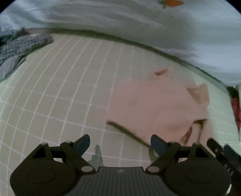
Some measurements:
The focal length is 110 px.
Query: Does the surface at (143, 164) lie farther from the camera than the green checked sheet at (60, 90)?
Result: No.
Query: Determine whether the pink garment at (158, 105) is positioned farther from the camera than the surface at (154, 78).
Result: No.
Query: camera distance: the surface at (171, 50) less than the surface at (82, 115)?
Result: No.
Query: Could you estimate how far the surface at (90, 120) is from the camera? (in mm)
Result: 193 millimetres.
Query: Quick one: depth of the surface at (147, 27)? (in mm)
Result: 273 millimetres.
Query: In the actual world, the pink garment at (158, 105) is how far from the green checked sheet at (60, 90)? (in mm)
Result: 213 millimetres.
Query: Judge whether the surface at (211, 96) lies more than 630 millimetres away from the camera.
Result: No.
